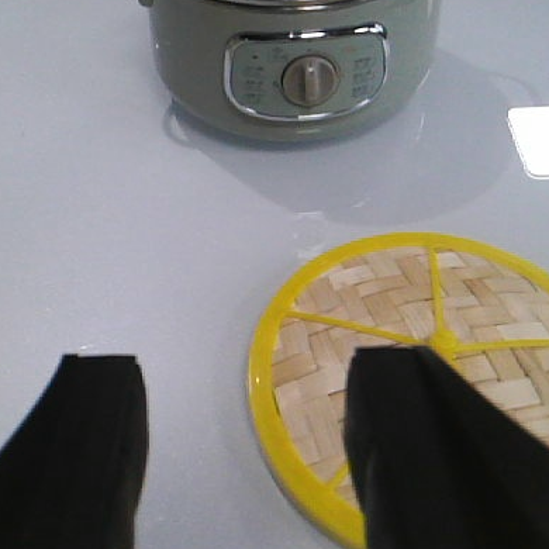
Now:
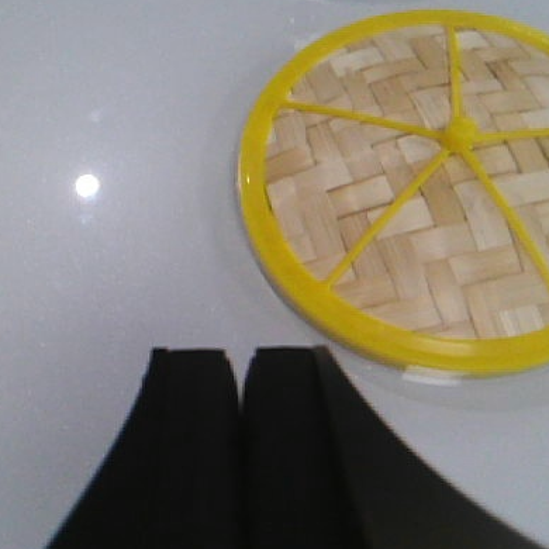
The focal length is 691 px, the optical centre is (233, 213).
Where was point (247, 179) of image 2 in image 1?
[256, 382]
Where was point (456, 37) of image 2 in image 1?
[436, 257]
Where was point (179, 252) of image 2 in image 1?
[193, 452]
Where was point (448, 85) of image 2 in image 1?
[431, 299]
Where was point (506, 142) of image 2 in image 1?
[484, 352]
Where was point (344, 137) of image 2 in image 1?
[342, 344]
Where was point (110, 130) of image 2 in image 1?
[134, 335]
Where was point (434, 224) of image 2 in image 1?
hidden
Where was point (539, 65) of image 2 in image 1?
[510, 282]
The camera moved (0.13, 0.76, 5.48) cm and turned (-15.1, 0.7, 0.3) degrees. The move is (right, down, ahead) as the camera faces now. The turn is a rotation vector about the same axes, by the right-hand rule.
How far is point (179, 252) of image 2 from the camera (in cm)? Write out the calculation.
Same point in image 1: (193, 452)
Lens distortion: small
Corrected for the turn = (193, 452) rotated by (15.1, -0.7, -0.3) degrees = (188, 261)
Shift in x = 188 - 179 = 9 px, too small to triangulate
Depth by eye ≈ 37.1 cm
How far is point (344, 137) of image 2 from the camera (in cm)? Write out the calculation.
Same point in image 1: (342, 344)
Lens distortion: small
Corrected for the turn = (342, 344) rotated by (15.1, -0.7, -0.3) degrees = (332, 160)
Shift in y = 160 - 137 = 23 px
Pixels from centre = 160 - 213 = -53 px
Depth = (focal length × move down - pixels from centre × move ahead) / shift = (691 × 0.76 - (-53) × 5.48) / 23 = (525.16 - (-290.44)) / 23 = 815.6 / 23 = 35.5 cm
